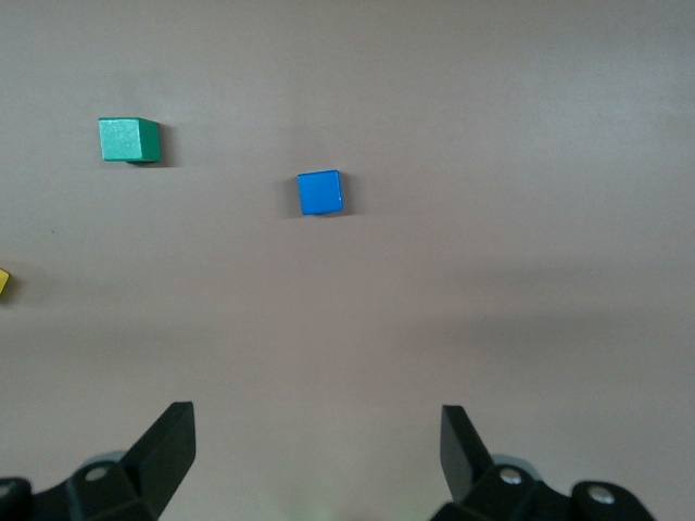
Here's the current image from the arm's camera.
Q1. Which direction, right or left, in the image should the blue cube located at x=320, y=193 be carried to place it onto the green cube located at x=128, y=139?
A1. Left

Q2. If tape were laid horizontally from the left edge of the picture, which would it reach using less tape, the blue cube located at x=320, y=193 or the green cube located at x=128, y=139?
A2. The green cube

